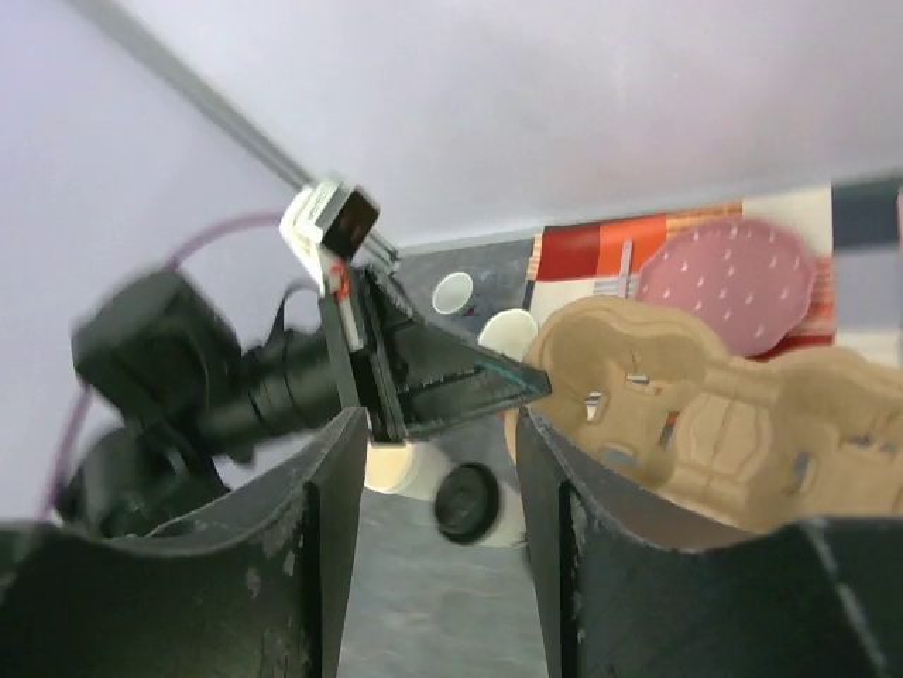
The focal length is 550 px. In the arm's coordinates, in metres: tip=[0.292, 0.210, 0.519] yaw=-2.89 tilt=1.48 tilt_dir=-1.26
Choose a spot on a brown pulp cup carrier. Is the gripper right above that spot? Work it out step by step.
Brown pulp cup carrier: pixel (756, 445)
Spot straight below the gripper: (759, 620)
Error right in the image ≈ 0.064 m
Error up in the image ≈ 0.025 m
Image right, in the arm's axes = (cos(yaw), sin(yaw)) = (cos(-2.89), sin(-2.89)) = (-0.969, -0.249)
Image up, in the arm's axes = (-sin(yaw), cos(yaw)) = (0.249, -0.969)
Move = error right × image right + error up × image up = 0.064 × (-0.969, -0.249) + 0.025 × (0.249, -0.969) = (-0.056, -0.040) m
Target = tip + move = (0.292, 0.210) + (-0.056, -0.040) = (0.236, 0.170) m
Length of the move = √((-0.056)² + (-0.040)²) = 0.069 m
Lined up (within 0.02 m)? 0.069 ≥ 0.02, so no
